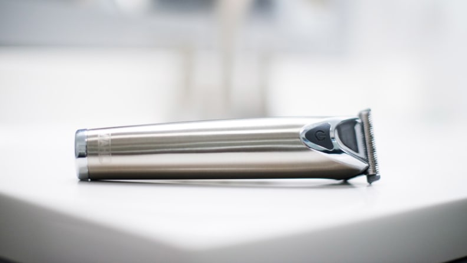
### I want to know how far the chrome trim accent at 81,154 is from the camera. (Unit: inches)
13 inches

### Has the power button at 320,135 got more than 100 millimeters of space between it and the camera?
yes

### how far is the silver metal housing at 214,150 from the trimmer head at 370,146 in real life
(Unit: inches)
3 inches

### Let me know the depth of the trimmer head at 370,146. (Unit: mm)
337 millimeters

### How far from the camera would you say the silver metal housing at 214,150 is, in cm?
33 centimeters

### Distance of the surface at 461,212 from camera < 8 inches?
no

